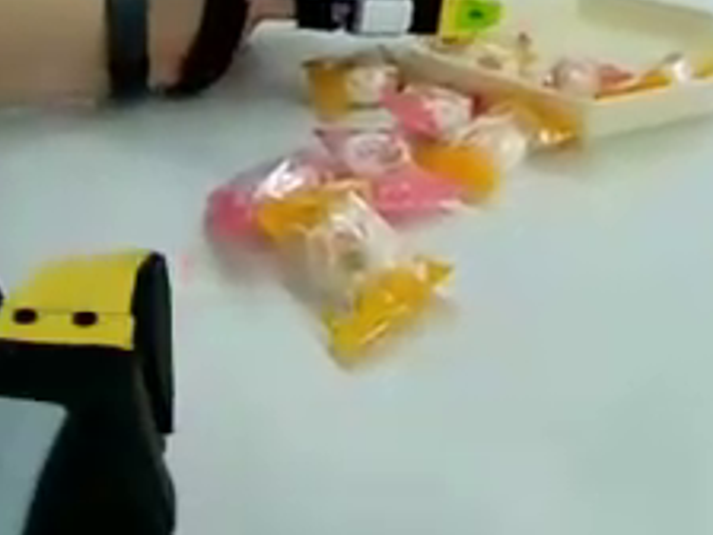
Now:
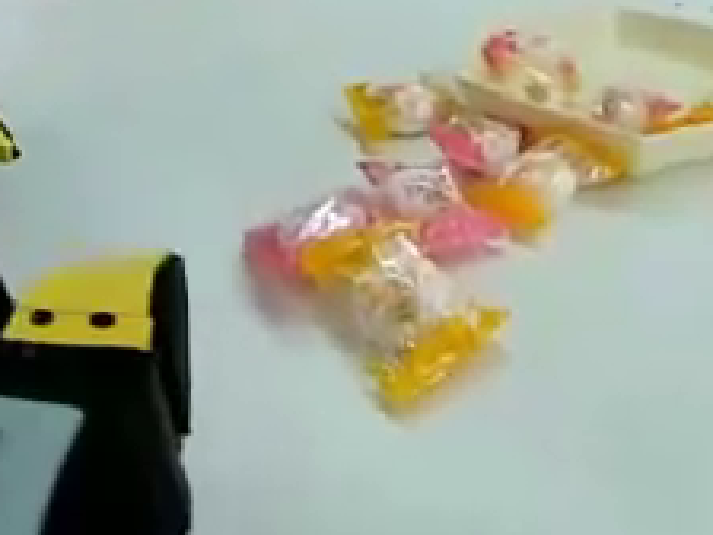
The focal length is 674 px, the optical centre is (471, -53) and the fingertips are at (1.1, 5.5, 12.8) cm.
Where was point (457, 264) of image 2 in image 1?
[408, 223]
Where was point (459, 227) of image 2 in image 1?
[412, 190]
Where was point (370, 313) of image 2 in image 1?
[322, 265]
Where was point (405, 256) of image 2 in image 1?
[355, 211]
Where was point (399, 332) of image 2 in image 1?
[349, 283]
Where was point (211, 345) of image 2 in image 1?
[183, 320]
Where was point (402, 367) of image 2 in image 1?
[352, 317]
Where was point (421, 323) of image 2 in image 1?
[370, 273]
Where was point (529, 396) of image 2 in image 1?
[483, 353]
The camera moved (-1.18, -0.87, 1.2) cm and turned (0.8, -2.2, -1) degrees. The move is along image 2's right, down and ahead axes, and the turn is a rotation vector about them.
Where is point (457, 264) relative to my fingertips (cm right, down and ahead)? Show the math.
In image 1: (408, 223)
Lens distortion: too large to triangulate
Depth by eye ≈ 25.0 cm
Right of the camera ≈ -0.6 cm
Down from the camera ≈ 12.8 cm
Offset = (right, down, depth) − fingertips = (-0.6, 12.8, 25.0) − (1.1, 5.5, 12.8) = (-1.7, 7.3, 12.2) cm
Would the fingertips close on that exact spot? no
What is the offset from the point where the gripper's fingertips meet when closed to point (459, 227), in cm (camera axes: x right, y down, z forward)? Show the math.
In image 1: (412, 190)
Lens distortion: too large to triangulate
Depth by eye ≈ 25.3 cm
Right of the camera ≈ -0.5 cm
Down from the camera ≈ 11.2 cm
Offset = (right, down, depth) − fingertips = (-0.5, 11.2, 25.3) − (1.1, 5.5, 12.8) = (-1.6, 5.7, 12.5) cm
Would the fingertips close on that exact spot? no
